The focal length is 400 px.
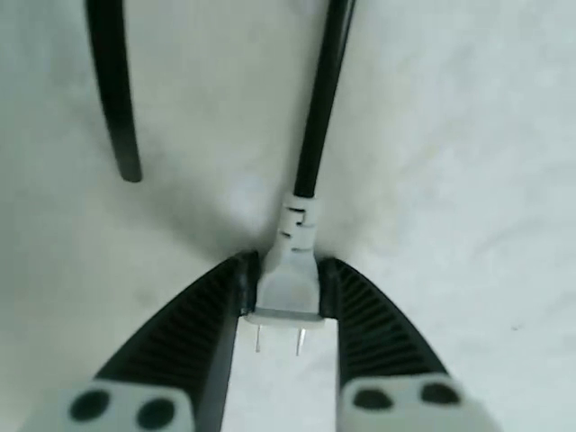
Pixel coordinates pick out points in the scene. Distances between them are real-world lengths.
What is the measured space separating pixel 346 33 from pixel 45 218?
105mm

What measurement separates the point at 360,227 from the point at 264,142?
1.60 inches

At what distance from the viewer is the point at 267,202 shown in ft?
0.41

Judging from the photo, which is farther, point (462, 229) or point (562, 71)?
point (462, 229)

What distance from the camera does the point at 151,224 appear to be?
0.420 feet

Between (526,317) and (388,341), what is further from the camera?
(526,317)

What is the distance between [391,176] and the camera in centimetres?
11.8

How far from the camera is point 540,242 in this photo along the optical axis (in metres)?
0.13

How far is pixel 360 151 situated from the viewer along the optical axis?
115mm

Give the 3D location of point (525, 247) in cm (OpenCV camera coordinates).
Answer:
(7.3, 1.0, 13.0)

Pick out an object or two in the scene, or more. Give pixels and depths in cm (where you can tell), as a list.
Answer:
- black cord (317, 108)
- white two-prong plug (286, 283): 12.6 cm

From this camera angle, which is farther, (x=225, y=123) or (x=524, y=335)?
(x=524, y=335)

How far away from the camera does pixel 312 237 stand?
122 millimetres

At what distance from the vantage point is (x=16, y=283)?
141 millimetres

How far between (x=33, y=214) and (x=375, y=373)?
11.2cm

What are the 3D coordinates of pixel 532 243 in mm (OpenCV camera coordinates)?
(75, 9, 129)

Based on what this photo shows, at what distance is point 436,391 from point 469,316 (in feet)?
0.25

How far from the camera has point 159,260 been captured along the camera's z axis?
13.6 centimetres
